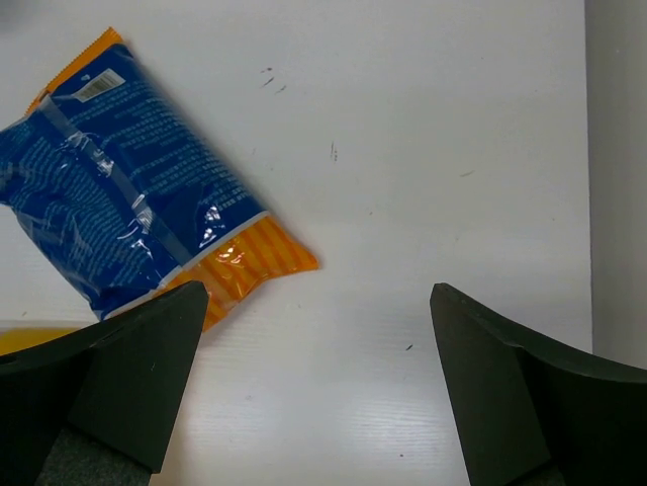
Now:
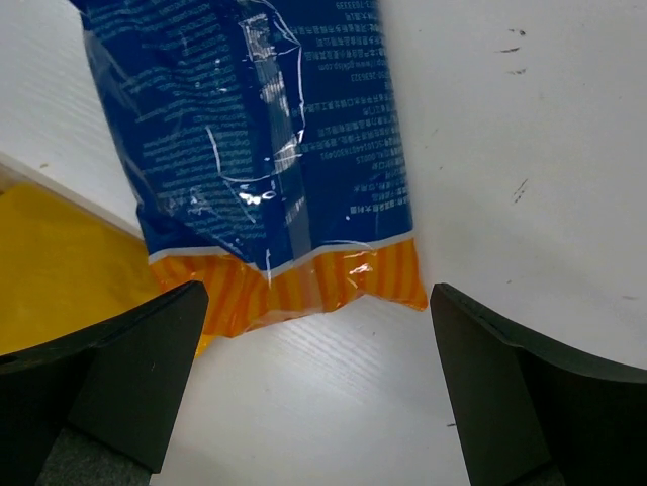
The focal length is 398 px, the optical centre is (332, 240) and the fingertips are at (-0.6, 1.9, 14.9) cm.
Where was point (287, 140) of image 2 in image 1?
[136, 196]
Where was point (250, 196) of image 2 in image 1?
[133, 243]
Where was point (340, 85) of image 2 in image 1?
[154, 151]
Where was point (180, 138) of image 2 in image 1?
[80, 232]
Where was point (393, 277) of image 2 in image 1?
[269, 252]
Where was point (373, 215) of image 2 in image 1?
[222, 213]
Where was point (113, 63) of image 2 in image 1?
[32, 218]
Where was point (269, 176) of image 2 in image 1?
[134, 220]
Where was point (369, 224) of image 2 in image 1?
[222, 220]
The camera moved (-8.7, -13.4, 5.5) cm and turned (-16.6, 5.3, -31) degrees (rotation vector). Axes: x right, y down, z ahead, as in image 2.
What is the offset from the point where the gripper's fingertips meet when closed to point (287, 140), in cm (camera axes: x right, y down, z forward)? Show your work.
Match in image 1: (136, 196)
Lens distortion: small
With the camera's turn undone = (136, 196) rotated by (16.6, -5.3, 31) degrees = (156, -55)
Parallax in y = -55 − 140 = -195 px
Pixels from centre = -55 − 240 = -295 px
Depth = (focal length × move down − pixels from centre × move ahead) ÷ parallax = (398 × (-13.4) − (-295) × 5.5) ÷ (-195) = (-5333.2 − (-1622.5)) ÷ (-195) = -3710.7 ÷ (-195) = 19.0 cm
Right of the camera = (x − centre x) × depth ÷ focal length = (287 − 332) × 19.0 ÷ 398 = -2.1 cm
Down from the camera = (y − centre y) × depth ÷ focal length = (140 − 240) × 19.0 ÷ 398 = -4.8 cm
Offset = (right, down, depth) − fingertips = (-2.1, -4.8, 19.0) − (-0.6, 1.9, 14.9) = (-1.5, -6.7, 4.1) cm
If I closed now, would that point be between the fingertips? no
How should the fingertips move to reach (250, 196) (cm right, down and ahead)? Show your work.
Match in image 1: (133, 243)
Lens distortion: small
With the camera's turn undone = (133, 243) rotated by (16.6, -5.3, 31) degrees = (131, -4)
Parallax in y = -4 − 196 = -200 px
Pixels from centre = -4 − 240 = -244 px
Depth = (focal length × move down − pixels from centre × move ahead) ÷ parallax = (398 × (-13.4) − (-244) × 5.5) ÷ (-200) = (-5333.2 − (-1342)) ÷ (-200) = -3991.2 ÷ (-200) = 20.0 cm
Right of the camera = (x − centre x) × depth ÷ focal length = (250 − 332) × 20.0 ÷ 398 = -4.1 cm
Down from the camera = (y − centre y) × depth ÷ focal length = (196 − 240) × 20.0 ÷ 398 = -2.2 cm
Offset = (right, down, depth) − fingertips = (-4.1, -2.2, 20.0) − (-0.6, 1.9, 14.9) = (-3.5, -4.1, 5.1) cm
If I closed now, would that point be between the fingertips? no
